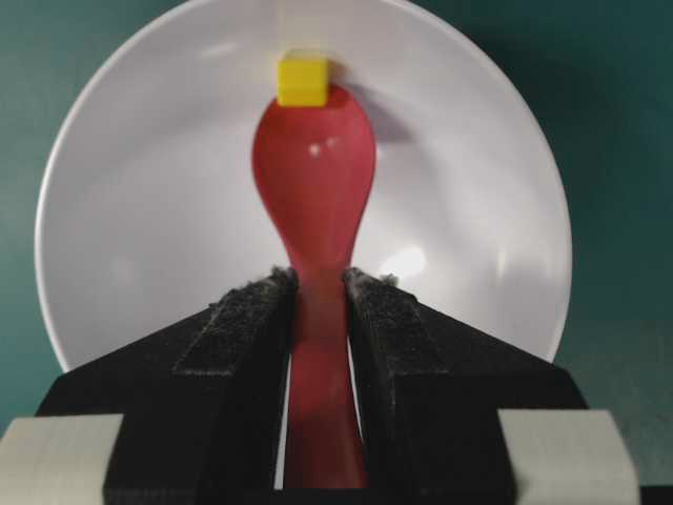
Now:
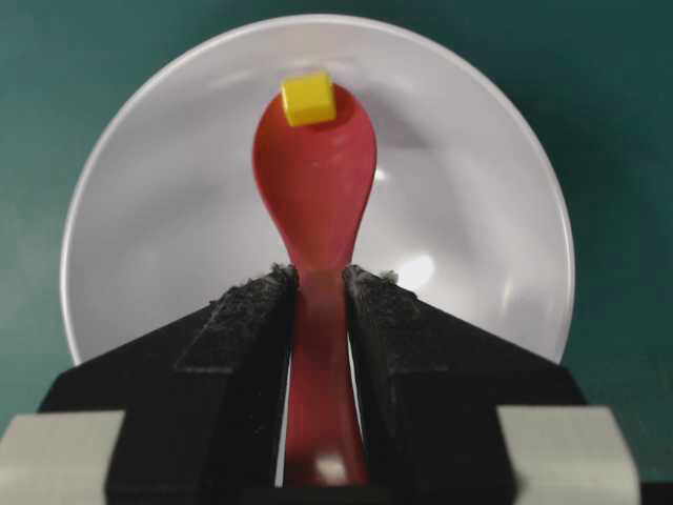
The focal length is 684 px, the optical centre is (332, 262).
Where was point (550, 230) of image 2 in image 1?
[546, 218]
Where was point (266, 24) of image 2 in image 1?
out of view
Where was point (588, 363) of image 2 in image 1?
[580, 331]
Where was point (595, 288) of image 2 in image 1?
[592, 255]
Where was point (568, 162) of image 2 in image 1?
[571, 120]
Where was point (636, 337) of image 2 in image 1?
[631, 304]
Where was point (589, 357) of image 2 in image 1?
[582, 324]
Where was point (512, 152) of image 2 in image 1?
[509, 132]
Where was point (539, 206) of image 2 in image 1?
[536, 192]
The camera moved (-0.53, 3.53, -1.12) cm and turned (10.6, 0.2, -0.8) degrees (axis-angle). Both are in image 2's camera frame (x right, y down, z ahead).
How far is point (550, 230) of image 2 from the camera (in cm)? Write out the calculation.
In image 1: (546, 218)
Lens distortion: small
Without the rotation = (546, 218) rotated by (-10.6, -0.2, 0.8) degrees = (544, 348)
Disparity in y = 348 - 230 = 118 px
Pixels from centre = 348 - 262 = 86 px
Depth = (focal length · move down - pixels from centre · move ahead) / disparity = (684 · 3.53 - 86 · (-1.12)) / 118 = (2414.52 - (-96.32)) / 118 = 2510.84 / 118 = 21.3 cm
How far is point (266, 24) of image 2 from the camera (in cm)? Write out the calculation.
In image 1: out of view, so can't triangulate
Depth ≈ 22.8 cm
